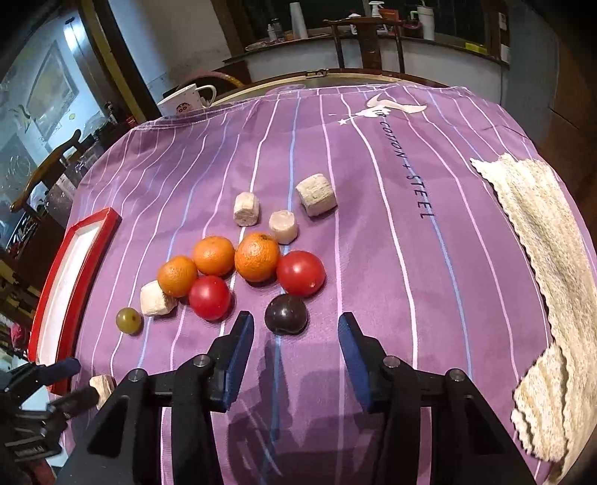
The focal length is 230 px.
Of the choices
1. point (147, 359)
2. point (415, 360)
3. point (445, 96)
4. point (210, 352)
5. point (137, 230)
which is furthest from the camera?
point (445, 96)

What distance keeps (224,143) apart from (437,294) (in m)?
0.355

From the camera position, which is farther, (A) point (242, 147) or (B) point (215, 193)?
(A) point (242, 147)

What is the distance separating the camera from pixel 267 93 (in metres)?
0.450

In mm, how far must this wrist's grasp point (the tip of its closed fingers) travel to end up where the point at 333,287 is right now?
41

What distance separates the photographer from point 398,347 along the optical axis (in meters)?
0.125

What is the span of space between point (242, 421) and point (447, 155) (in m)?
0.325

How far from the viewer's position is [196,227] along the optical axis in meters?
0.225

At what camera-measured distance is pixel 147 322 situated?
0.579 feet

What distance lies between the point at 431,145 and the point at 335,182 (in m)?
0.146

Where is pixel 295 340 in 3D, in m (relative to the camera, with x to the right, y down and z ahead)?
(0.001, 0.055, 0.144)

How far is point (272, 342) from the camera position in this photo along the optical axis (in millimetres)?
146

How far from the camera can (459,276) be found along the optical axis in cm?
13.9

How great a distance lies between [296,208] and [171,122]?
0.428 metres

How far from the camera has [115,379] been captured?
147 mm

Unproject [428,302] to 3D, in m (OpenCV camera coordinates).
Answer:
(0.091, 0.031, 0.136)

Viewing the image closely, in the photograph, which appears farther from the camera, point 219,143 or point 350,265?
point 219,143

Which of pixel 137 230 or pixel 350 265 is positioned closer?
pixel 350 265

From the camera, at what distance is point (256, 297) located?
0.168 m

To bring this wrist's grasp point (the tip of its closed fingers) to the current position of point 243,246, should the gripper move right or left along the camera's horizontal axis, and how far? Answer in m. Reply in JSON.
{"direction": "left", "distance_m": 0.037}

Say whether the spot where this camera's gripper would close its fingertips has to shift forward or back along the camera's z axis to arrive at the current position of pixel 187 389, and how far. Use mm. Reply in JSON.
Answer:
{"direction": "back", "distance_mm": 69}

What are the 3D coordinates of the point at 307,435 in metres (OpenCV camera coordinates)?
(0.007, 0.107, 0.107)

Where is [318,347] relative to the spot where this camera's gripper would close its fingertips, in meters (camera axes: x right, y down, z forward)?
(0.014, 0.021, 0.009)

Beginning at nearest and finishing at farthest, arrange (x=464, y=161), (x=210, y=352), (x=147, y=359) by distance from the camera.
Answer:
(x=210, y=352)
(x=147, y=359)
(x=464, y=161)

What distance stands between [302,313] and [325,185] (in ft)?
0.338

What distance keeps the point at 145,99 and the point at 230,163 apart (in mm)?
1771

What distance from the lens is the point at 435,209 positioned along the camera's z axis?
0.570 feet
